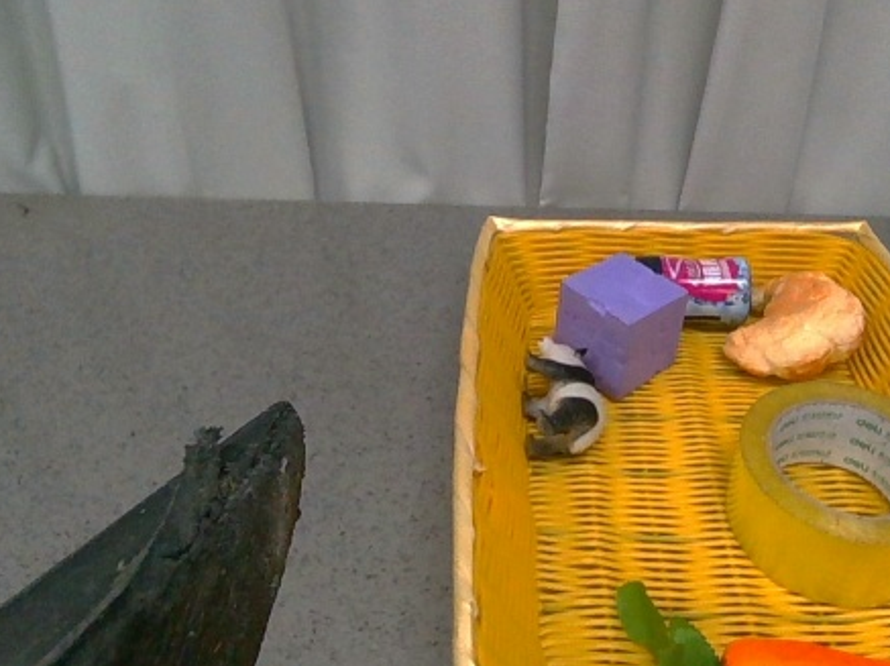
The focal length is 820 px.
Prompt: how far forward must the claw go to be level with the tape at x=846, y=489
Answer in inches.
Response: 10 in.

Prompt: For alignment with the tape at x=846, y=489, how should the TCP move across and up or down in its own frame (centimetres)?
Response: 15 cm right, 26 cm down.

